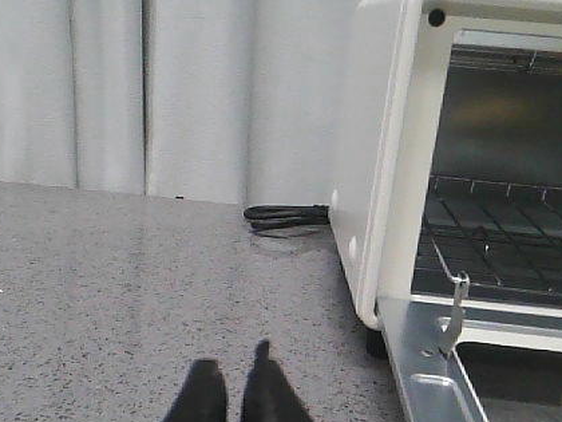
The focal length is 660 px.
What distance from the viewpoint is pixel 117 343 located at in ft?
1.21

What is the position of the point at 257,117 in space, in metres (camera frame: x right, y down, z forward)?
(-0.024, -0.096, 0.679)

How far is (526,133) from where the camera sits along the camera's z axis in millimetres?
521

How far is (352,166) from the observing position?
43.8 centimetres

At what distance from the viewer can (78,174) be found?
26.58 inches

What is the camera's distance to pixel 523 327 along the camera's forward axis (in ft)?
1.15

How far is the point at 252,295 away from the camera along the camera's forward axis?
1.481ft

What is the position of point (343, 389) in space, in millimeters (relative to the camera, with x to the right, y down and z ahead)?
(32, 93, 346)

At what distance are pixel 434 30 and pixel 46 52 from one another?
44.5cm

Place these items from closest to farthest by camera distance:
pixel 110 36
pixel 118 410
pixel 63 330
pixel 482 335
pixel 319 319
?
pixel 118 410 → pixel 482 335 → pixel 63 330 → pixel 319 319 → pixel 110 36

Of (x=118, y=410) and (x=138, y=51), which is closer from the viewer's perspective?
(x=118, y=410)

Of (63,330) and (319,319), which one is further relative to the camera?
(319,319)

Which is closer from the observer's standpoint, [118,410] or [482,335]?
[118,410]

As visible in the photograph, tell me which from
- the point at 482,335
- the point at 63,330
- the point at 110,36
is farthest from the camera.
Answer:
the point at 110,36

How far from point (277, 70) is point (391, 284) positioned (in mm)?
368

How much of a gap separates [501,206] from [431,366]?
0.28 m

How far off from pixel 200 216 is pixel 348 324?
24.3cm

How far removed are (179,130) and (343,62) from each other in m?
0.18

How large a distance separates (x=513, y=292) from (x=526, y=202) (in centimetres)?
20.3

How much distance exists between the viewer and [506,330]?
347 millimetres

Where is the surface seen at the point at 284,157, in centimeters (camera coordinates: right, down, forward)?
(0.3, -5.6, 68.9)

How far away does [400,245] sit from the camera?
1.139ft

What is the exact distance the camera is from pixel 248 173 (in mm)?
689
